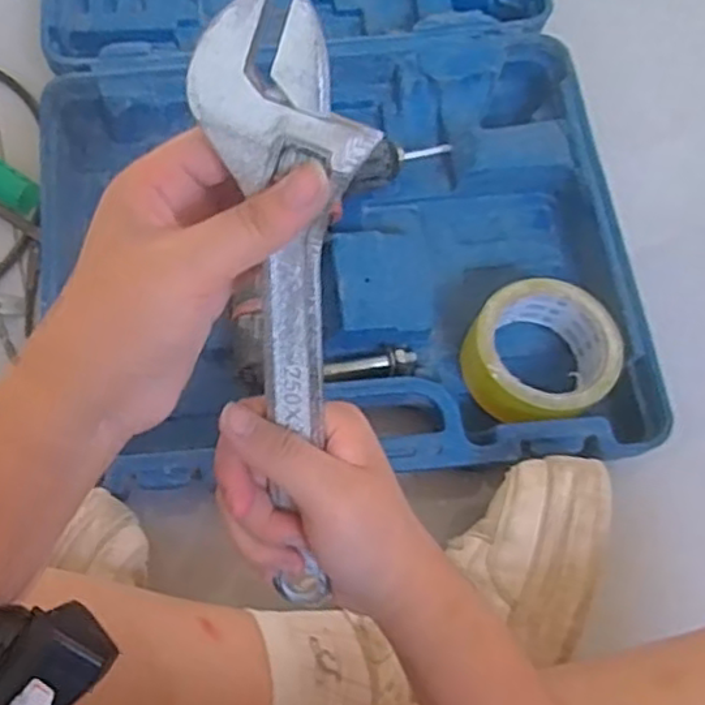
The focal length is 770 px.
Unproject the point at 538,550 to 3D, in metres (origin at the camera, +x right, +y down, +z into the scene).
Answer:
(0.105, 0.117, 0.470)

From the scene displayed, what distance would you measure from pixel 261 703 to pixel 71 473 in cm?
21.2

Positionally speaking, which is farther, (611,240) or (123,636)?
(611,240)

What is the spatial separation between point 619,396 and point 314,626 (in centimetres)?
29.2

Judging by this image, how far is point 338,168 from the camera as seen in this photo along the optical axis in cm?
26.0

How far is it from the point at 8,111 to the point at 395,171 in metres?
0.356

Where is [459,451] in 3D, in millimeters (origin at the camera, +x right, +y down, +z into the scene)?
(69, 68, 540)

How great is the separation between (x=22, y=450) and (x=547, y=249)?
52.1 centimetres

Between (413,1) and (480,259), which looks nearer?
(480,259)

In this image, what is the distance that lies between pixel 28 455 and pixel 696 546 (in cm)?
50.6

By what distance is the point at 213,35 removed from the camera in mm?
250

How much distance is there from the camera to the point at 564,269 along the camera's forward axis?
67.0cm

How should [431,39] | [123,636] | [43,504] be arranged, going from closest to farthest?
1. [43,504]
2. [123,636]
3. [431,39]

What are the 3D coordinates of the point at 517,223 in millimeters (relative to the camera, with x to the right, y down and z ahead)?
(130, -104, 677)

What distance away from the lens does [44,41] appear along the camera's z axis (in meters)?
0.641

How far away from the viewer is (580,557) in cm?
46.1

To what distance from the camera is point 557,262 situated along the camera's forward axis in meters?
0.672

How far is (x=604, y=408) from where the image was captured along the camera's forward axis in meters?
0.610

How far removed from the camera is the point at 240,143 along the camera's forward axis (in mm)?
263

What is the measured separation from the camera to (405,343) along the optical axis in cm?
60.7

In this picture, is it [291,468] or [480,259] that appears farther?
[480,259]

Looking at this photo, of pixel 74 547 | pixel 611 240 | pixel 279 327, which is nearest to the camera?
pixel 279 327

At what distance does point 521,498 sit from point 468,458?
2.45 inches
